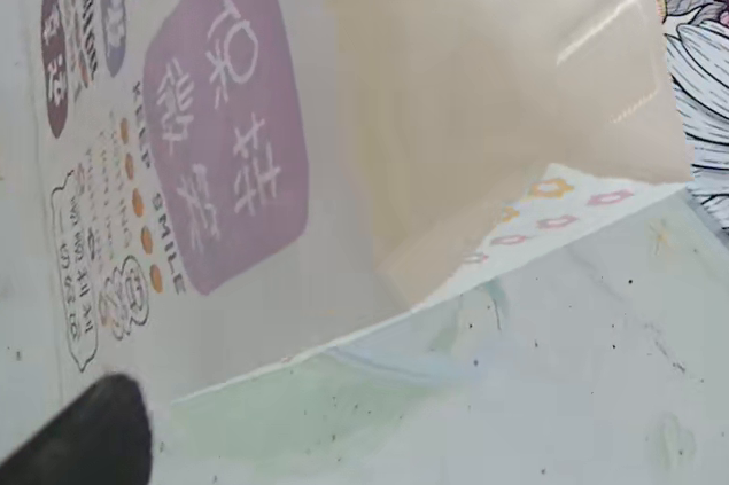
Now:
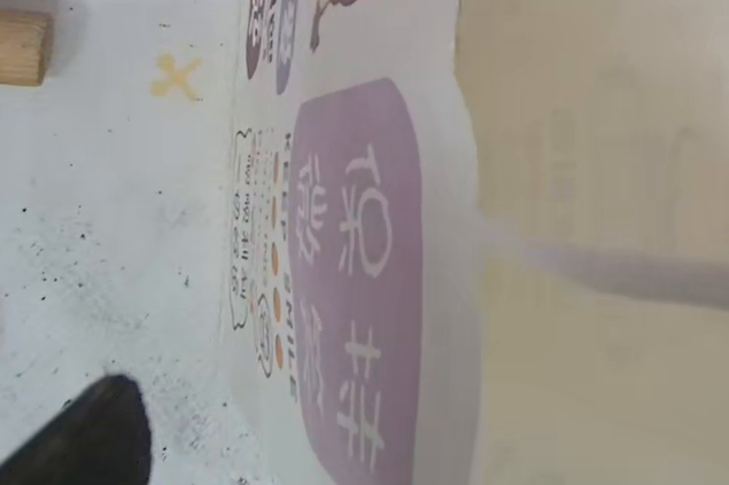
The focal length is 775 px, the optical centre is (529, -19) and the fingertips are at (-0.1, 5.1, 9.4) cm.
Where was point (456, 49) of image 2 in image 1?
out of view
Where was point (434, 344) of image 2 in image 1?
[306, 77]
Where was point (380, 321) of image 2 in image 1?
[259, 103]
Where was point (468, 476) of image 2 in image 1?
[352, 119]
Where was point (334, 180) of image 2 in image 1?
[197, 56]
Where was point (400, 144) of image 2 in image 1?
out of view
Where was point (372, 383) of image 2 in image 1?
[262, 144]
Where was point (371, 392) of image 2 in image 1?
[262, 151]
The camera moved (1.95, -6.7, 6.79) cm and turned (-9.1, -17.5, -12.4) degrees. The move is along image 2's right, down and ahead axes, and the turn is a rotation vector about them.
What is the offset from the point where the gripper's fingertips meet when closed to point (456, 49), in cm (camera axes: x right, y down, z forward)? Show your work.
In image 1: out of view, so can't triangulate
Depth by eye ≈ 12.0 cm
Right of the camera = (x - centre x) × depth / focal length = (456 - 529) × 12.0 / 775 = -1.1 cm
Down from the camera = (y - centre y) × depth / focal length = (49 - (-19)) × 12.0 / 775 = 1.1 cm
From the fingertips = (right, down, depth) - fingertips = (-1.1, 1.1, 12.0) - (-0.1, 5.1, 9.4) = (-1.0, -4.0, 2.6) cm
If I closed now, would that point be between the fingertips? no
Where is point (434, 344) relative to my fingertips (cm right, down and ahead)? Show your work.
In image 1: (306, 77)
Lens distortion: small
With the camera's turn undone = (306, 77) rotated by (9.1, 17.5, 12.4) degrees = (546, -71)
Disparity in y = -71 - 344 = -415 px
Pixels from centre = -71 - (-19) = -52 px
Depth = (focal length × move down - pixels from centre × move ahead) / disparity = (775 × (-6.7) - (-52) × 6.79) / (-415) = (-5192.5 - (-353.08)) / (-415) = -4839.42 / (-415) = 11.7 cm
Right of the camera ≈ -1.4 cm
Down from the camera ≈ 5.1 cm
From the fingertips = (right, down, depth) - fingertips = (-1.4, 5.1, 11.7) - (-0.1, 5.1, 9.4) = (-1.3, 0.0, 2.3) cm
If I closed now, would that point be between the fingertips? no
